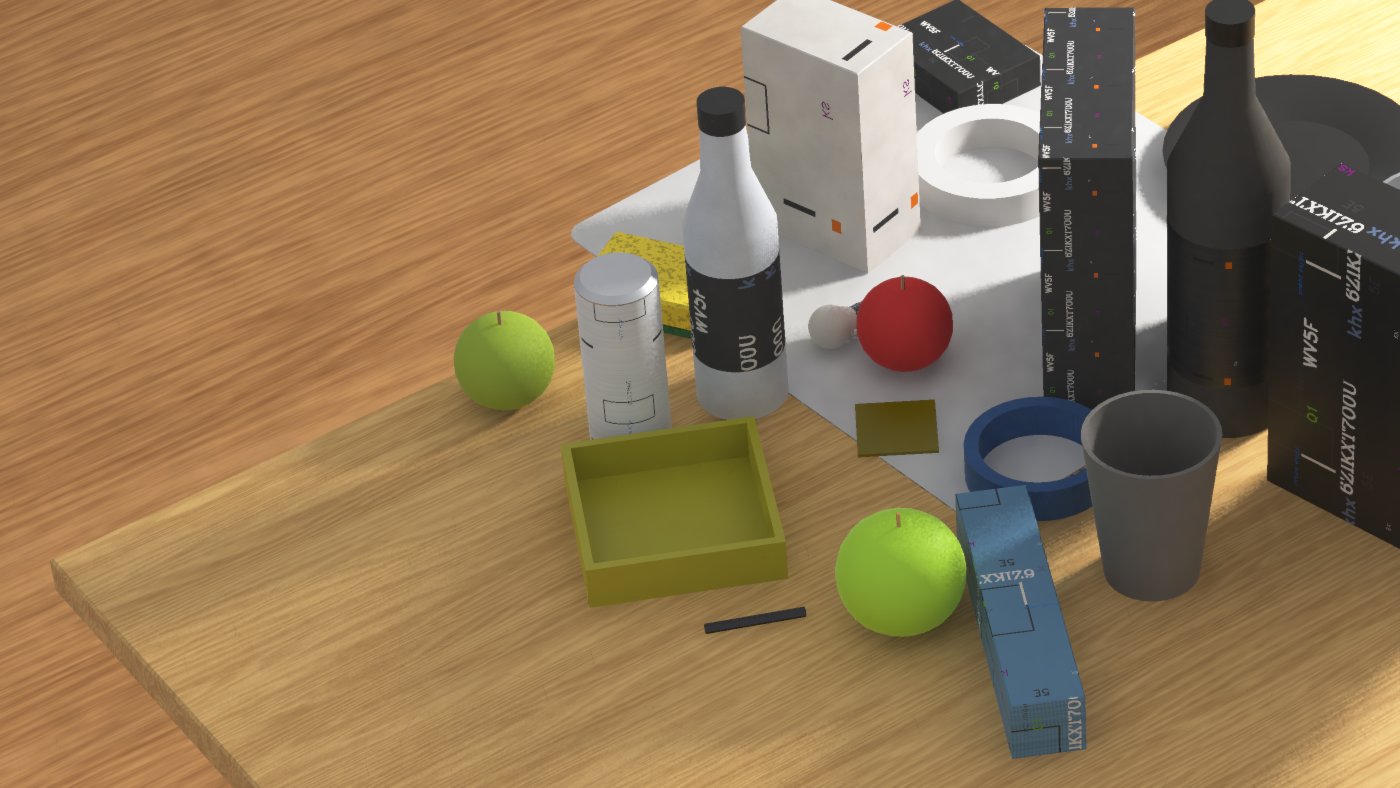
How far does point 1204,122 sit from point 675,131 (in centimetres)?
204.4

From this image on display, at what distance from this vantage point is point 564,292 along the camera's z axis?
4568mm

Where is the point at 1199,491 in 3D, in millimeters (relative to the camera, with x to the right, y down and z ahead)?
(298, 58, 2712)

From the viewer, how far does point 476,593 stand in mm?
2813

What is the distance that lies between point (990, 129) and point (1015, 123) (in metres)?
0.019

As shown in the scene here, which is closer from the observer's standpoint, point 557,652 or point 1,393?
point 557,652

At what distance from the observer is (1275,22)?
3242mm

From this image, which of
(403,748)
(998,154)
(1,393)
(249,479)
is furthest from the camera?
(1,393)

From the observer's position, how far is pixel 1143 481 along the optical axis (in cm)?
269.2

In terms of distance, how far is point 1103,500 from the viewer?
272.4 cm

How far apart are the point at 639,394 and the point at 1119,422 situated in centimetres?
31.3

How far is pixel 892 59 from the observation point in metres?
2.965

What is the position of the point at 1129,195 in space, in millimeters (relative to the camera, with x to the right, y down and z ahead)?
(264, -122, 2785)

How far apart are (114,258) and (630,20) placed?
0.653 metres

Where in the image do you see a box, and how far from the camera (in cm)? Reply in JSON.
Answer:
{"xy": [833, 127], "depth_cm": 298.2}

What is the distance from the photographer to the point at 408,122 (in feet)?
15.809

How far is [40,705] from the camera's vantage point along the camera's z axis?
4.134m
